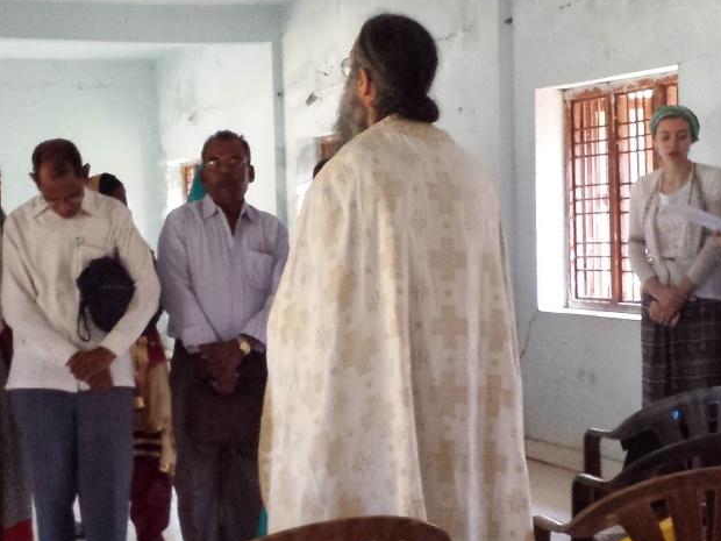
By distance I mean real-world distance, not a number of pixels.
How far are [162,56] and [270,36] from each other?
109 inches

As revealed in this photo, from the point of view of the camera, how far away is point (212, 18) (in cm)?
1067

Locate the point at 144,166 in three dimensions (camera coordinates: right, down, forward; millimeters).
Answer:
(-2204, -1061, 13453)

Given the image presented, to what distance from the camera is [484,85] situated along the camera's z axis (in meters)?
7.64

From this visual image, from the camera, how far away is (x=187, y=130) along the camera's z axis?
41.6 ft

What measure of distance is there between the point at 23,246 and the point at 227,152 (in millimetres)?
689

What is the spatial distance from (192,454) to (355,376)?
1632 mm

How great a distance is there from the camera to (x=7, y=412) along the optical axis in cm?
438

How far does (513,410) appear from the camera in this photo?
2697 mm

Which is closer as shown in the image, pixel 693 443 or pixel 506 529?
pixel 506 529

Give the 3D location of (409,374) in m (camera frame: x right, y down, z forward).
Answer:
(0.09, 0.20, 2.57)

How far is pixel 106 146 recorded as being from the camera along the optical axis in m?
13.3

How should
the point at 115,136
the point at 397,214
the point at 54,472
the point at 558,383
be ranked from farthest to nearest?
the point at 115,136
the point at 558,383
the point at 54,472
the point at 397,214

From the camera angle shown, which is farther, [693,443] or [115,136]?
[115,136]

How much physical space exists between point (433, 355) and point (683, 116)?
3260 mm

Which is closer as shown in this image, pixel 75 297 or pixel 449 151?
pixel 449 151

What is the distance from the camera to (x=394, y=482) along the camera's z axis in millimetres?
2576

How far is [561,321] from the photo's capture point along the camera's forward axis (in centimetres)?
713

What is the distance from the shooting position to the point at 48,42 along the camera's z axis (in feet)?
36.5

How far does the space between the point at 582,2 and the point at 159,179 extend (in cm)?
736

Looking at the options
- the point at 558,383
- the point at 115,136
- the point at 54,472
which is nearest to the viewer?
the point at 54,472

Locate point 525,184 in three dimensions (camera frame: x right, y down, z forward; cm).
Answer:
(89, -47, 740)

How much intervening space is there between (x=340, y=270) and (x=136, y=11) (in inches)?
327
